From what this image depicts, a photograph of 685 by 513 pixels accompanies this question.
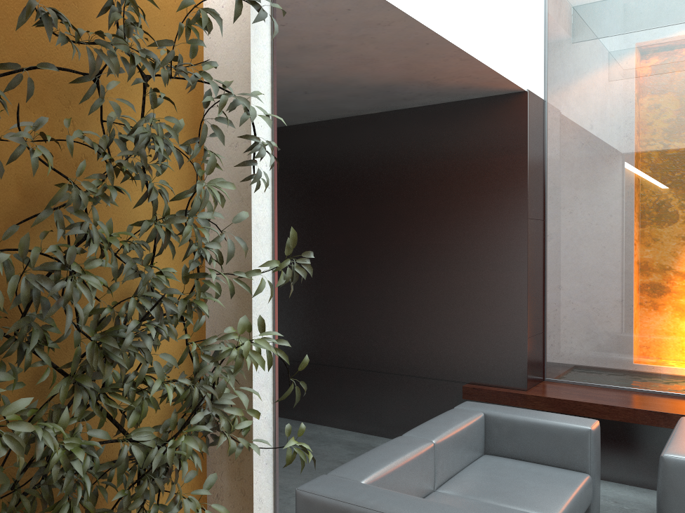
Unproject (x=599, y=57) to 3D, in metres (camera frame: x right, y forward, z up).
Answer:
(2.10, 5.09, 1.63)

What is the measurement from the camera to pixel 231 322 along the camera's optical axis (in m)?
2.40

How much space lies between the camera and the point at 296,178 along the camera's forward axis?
627 cm

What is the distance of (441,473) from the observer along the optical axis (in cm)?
357

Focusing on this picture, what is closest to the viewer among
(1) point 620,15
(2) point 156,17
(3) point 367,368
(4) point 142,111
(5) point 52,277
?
(5) point 52,277

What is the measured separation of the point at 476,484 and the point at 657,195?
278 cm

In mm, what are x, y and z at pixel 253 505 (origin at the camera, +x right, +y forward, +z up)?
(-335, 2343, -942)

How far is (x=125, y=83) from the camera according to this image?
2164mm

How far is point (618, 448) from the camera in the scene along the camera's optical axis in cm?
460

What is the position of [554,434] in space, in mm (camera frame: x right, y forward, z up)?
(1321, 3875, -1111)

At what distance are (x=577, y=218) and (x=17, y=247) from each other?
4456 millimetres

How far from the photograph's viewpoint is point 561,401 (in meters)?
4.73

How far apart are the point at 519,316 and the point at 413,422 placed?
4.60 ft

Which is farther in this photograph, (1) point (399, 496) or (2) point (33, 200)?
(1) point (399, 496)

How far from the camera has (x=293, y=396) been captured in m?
6.34

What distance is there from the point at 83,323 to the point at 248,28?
1238mm

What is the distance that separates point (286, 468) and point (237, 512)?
2648mm

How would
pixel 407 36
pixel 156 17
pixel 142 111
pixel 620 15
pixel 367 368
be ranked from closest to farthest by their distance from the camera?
1. pixel 142 111
2. pixel 156 17
3. pixel 407 36
4. pixel 620 15
5. pixel 367 368

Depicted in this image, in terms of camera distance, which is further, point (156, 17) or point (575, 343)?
point (575, 343)

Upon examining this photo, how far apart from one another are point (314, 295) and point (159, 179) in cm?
395

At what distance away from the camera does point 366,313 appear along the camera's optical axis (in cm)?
582

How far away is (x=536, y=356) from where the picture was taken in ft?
17.0

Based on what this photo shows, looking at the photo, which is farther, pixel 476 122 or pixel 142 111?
pixel 476 122
